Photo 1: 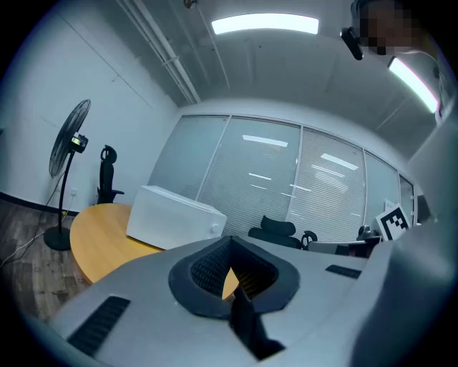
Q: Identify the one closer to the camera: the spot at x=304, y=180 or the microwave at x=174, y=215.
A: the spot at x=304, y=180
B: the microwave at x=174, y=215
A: B
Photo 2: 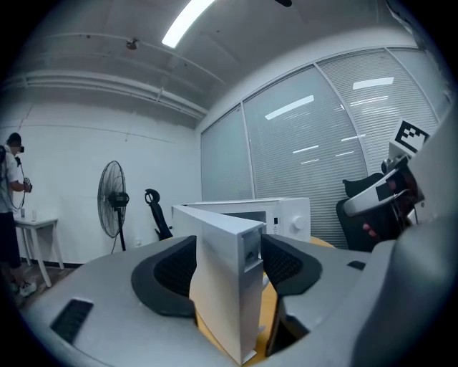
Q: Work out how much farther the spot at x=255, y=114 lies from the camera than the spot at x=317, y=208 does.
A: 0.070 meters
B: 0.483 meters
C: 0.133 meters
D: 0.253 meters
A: B
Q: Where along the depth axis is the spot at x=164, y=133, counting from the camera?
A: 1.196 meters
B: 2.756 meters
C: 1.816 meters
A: C
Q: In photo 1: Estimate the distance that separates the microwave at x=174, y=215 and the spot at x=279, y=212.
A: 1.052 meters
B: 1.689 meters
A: A
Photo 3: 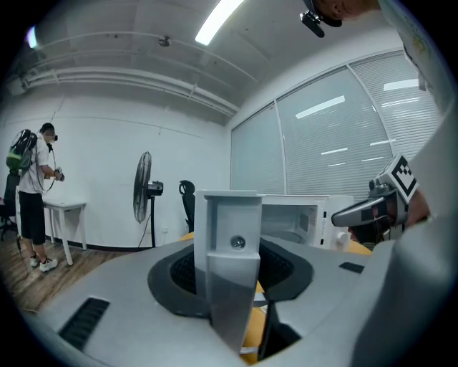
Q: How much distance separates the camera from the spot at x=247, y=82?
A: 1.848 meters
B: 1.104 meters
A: A
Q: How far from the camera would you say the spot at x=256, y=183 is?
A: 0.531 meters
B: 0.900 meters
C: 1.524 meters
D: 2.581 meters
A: C
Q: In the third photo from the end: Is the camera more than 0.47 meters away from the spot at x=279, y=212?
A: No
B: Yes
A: B
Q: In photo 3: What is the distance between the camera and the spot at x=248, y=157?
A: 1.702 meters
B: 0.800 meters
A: A
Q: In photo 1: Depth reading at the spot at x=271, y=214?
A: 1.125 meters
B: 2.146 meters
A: A
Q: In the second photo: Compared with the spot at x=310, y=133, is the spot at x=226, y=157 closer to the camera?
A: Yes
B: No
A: B
